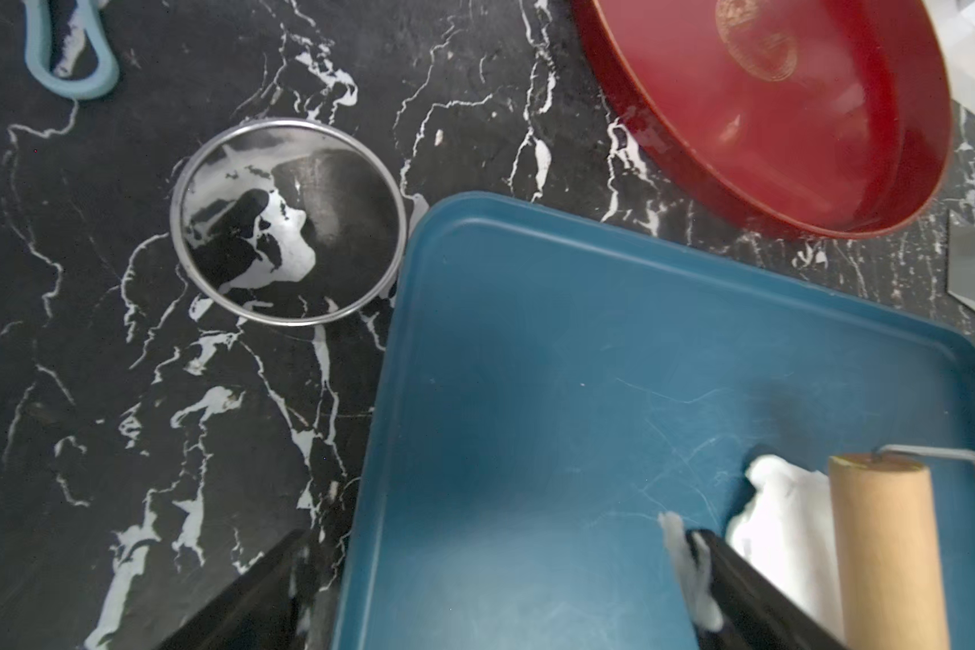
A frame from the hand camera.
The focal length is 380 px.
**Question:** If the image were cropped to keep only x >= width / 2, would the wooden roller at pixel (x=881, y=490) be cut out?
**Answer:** No.

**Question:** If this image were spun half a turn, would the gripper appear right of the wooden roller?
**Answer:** Yes.

